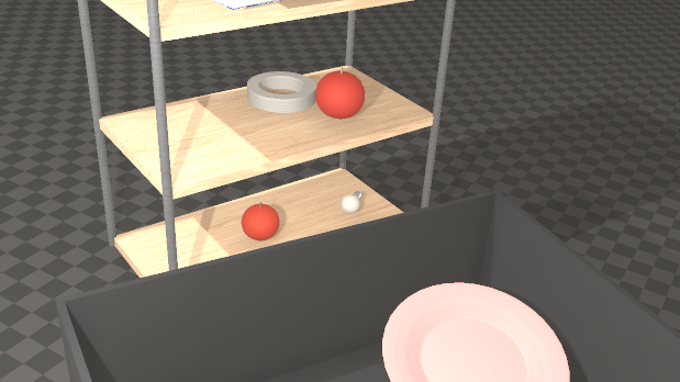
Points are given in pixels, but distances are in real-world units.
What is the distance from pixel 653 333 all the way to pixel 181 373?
0.572 m

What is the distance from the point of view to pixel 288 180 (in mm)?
1513

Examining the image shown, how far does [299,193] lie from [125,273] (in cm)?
35.9

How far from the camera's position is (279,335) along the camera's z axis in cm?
101.4

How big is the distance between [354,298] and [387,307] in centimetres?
6.7

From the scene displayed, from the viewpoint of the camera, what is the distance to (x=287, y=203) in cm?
141.0

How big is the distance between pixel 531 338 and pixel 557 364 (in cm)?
4.9

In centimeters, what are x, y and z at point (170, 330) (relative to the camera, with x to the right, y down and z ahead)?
(-20.2, 16.8, 92.4)

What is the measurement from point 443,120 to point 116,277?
87.3 centimetres

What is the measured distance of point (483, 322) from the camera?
0.998 metres

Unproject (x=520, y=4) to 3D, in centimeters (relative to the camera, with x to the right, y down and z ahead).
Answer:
(62.0, -64.1, 261.3)

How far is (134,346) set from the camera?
910 mm

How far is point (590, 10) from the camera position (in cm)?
260.9

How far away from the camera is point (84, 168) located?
151.2 cm

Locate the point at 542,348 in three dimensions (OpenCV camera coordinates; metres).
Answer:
(0.259, 0.202, 0.966)

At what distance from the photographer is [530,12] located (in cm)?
254.5

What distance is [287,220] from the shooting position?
53.65 inches
